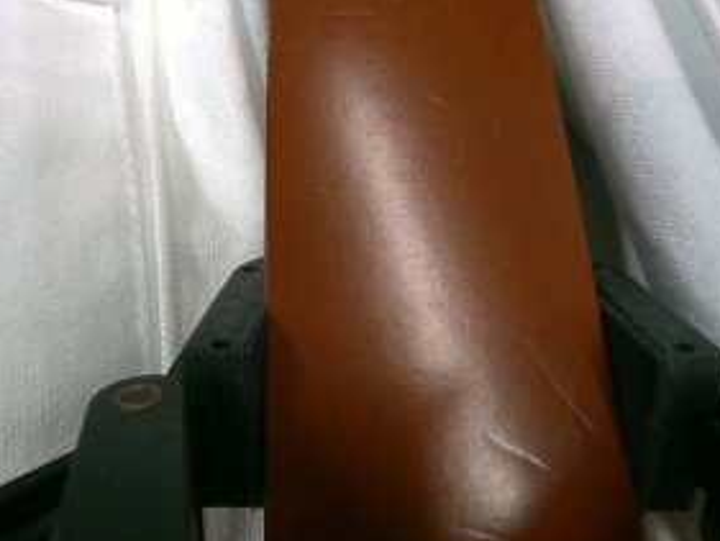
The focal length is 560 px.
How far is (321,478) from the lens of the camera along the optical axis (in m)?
0.072

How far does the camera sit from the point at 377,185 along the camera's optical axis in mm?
83

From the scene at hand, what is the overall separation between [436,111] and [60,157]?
0.076 metres

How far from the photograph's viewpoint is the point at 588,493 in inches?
2.81

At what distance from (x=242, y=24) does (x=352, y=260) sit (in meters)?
0.056

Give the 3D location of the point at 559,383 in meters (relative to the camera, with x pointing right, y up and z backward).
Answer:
(0.027, -0.015, -0.075)

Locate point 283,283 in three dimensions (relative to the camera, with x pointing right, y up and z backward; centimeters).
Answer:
(-1.1, -0.2, -8.1)

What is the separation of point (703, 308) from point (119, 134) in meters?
0.101

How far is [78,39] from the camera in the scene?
4.78 inches

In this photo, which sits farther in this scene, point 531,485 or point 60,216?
point 60,216

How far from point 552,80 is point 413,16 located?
0.024 meters

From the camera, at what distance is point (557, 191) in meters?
0.081

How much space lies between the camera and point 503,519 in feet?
0.230

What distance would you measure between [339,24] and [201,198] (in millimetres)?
37

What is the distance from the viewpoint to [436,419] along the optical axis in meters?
0.074

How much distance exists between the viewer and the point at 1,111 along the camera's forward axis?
0.361 ft

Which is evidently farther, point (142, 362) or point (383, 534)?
point (142, 362)

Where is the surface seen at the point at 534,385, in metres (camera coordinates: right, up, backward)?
(0.024, -0.016, -0.075)

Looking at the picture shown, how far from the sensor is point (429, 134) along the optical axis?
8.4 centimetres

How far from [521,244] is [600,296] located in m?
0.014
